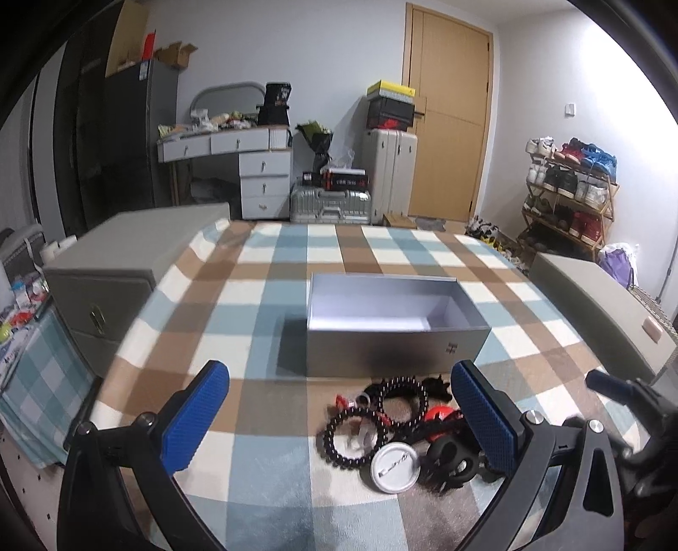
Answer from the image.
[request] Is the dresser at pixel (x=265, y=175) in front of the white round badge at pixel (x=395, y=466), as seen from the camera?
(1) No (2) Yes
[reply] (1) No
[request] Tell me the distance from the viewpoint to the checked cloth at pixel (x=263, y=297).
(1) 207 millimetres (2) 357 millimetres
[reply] (2) 357 millimetres
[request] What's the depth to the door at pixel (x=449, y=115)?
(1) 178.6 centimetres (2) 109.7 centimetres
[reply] (1) 178.6 centimetres
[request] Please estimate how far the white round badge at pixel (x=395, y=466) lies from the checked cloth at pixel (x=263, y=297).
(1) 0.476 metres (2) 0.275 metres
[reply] (2) 0.275 metres
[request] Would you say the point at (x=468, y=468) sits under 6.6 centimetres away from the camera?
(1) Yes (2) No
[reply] (2) No
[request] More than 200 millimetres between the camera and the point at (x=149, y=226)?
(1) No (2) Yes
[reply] (2) Yes
